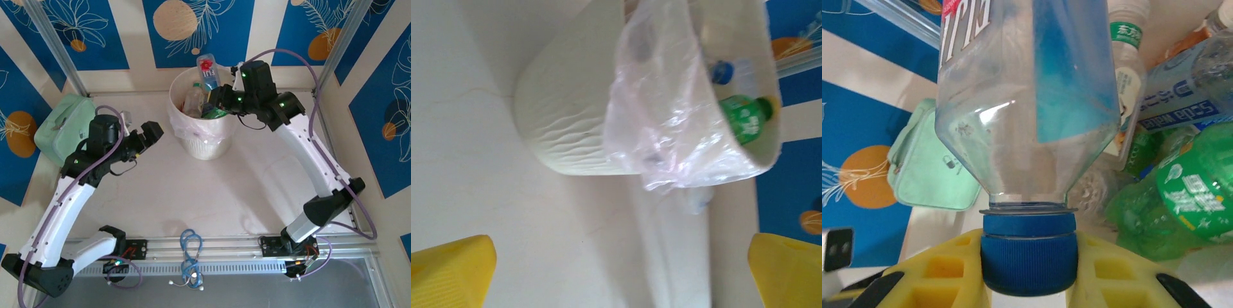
Give the horizontal offset in the image from the fingertips to the bin at column 572, row 109.
Options: left 5.2 centimeters | right 5.2 centimeters

left 5.2 centimeters

By how much, and which way, is the thin liner at column 667, row 122 off to the side of the gripper?
Options: left 3.5 centimeters | right 3.5 centimeters

right 3.5 centimeters

If we only count the gripper's forward direction, how far is the bin at column 572, row 109 from the fingertips?
Options: 20.0 centimeters | 10.7 centimeters

20.0 centimeters

How far does the camera sit from the thin liner at column 667, row 122?
Options: 37.7 centimeters | 18.6 centimeters | 4.5 centimeters | 9.1 centimeters

18.6 centimeters

